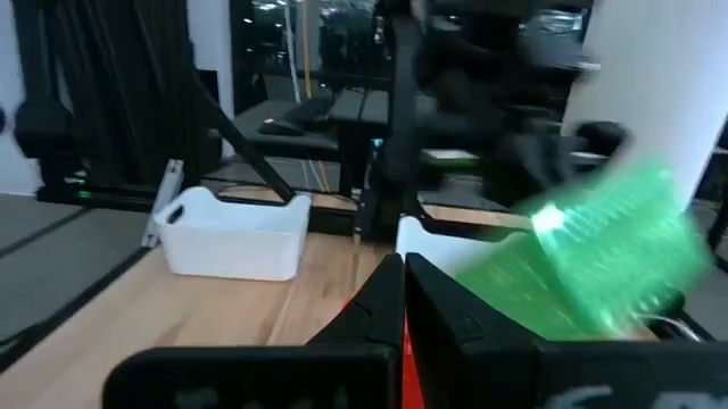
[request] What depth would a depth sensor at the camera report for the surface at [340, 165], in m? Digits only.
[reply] 1.059
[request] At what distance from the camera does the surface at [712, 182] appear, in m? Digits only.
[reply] 3.654
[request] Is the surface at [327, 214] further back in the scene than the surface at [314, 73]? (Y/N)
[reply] N.
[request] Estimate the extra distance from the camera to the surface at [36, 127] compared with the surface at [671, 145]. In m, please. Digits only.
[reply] 0.227
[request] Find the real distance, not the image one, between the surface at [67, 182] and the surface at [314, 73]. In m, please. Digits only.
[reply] 3.106
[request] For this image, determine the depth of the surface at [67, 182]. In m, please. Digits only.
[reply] 0.665
